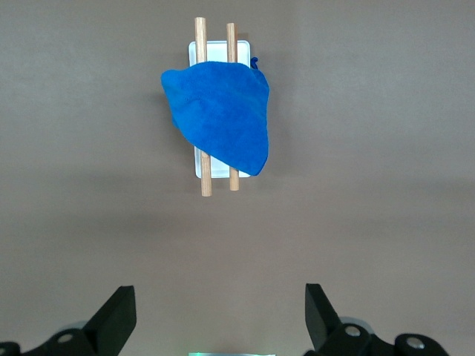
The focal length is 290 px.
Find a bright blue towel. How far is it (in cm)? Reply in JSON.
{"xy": [217, 98], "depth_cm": 37.7}
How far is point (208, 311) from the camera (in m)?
0.611
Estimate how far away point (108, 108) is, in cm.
52.3
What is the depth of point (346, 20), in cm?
49.7
